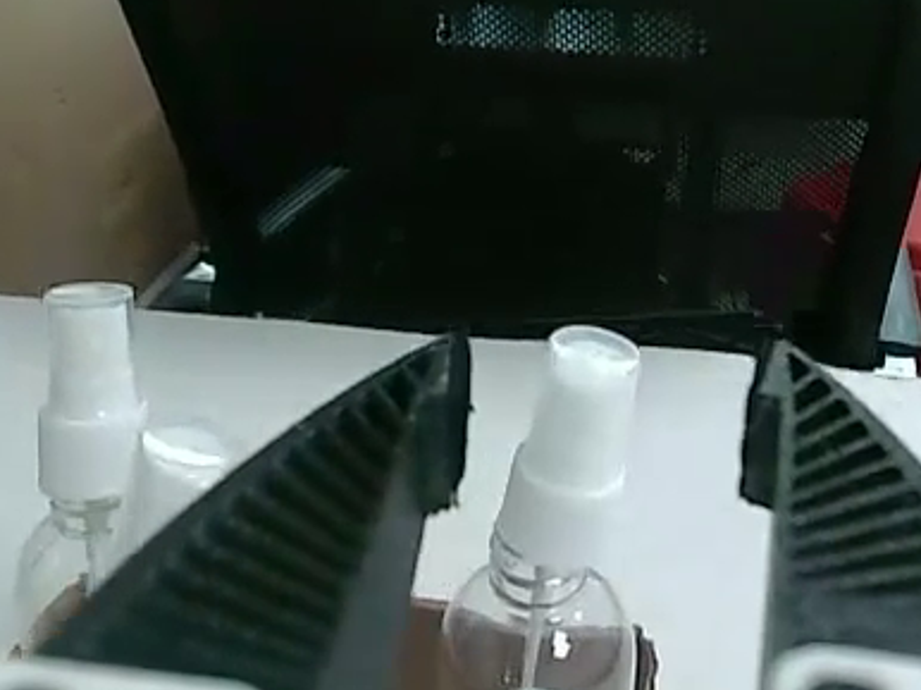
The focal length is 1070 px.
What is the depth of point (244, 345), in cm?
50.8
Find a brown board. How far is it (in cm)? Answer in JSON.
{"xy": [60, 151], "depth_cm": 145.5}
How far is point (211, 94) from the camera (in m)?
0.690
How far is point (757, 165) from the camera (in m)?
0.643
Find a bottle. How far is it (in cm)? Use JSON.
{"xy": [91, 414], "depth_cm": 22.9}
